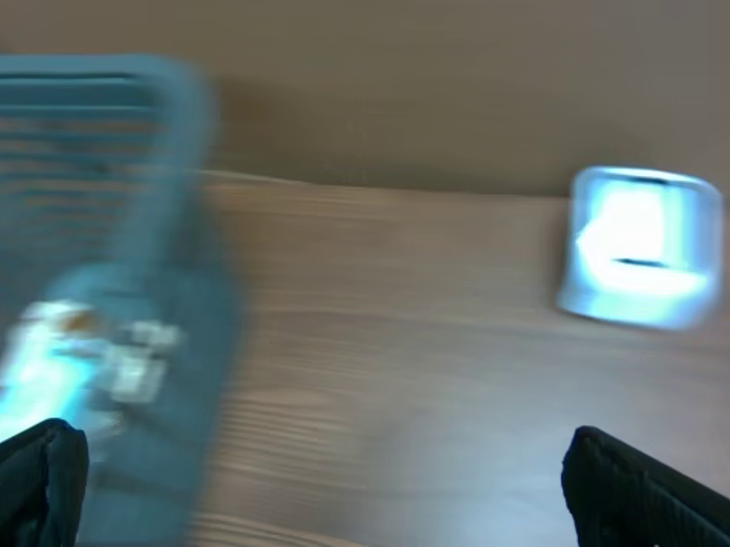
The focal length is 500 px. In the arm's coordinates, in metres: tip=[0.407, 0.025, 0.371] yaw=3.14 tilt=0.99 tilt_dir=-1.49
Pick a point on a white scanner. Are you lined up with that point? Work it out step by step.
White scanner: pixel (644, 248)
Where the gripper would land if lowered vertically: (370, 534)
Offset right in the picture ≈ 0.255 m
Offset up in the picture ≈ 0.221 m
Picture right, in the arm's axes = (cos(yaw), sin(yaw)) = (cos(3.14), sin(3.14)) = (-1.000, 0.002)
Picture up, in the arm's axes = (-sin(yaw), cos(yaw)) = (-0.002, -1.000)
Move = offset right · picture right + offset up · picture up = 0.255 · (-1.000, 0.002) + 0.221 · (-0.002, -1.000) = (-0.255, -0.220) m
Target = tip + move = (0.407, 0.025) + (-0.255, -0.220) = (0.152, -0.195) m
Length of the move = √((-0.255)² + (-0.220)²) = 0.337 m
Lined up (within 0.02 m)? 0.337 ≥ 0.02, so no
